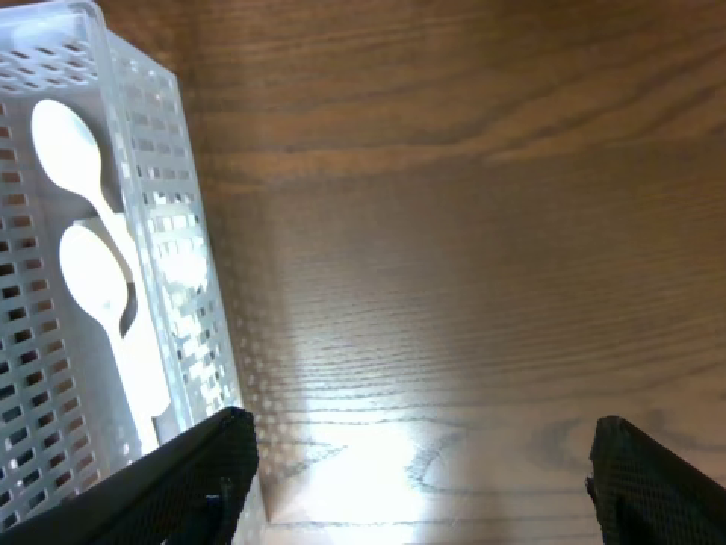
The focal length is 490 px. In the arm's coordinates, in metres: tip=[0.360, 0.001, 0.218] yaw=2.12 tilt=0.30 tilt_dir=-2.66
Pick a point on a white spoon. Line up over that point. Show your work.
White spoon: pixel (86, 259)
Going straight down, the gripper lands at: (414, 279)
Error right in the image ≈ -0.204 m
Error up in the image ≈ 0.013 m
Image right, in the arm's axes = (cos(yaw), sin(yaw)) = (cos(2.12), sin(2.12)) = (-0.522, 0.853)
Image up, in the arm's axes = (-sin(yaw), cos(yaw)) = (-0.853, -0.522)
Move = error right · image right + error up · image up = -0.204 · (-0.522, 0.853) + 0.013 · (-0.853, -0.522) = (0.095, -0.181) m
Goal = tip + move = (0.360, 0.001) + (0.095, -0.181) = (0.455, -0.180) m
Length of the move = √(0.095² + (-0.181)²) = 0.204 m
Lined up before moving (within 0.02 m)? 0.204 ≥ 0.02, so no
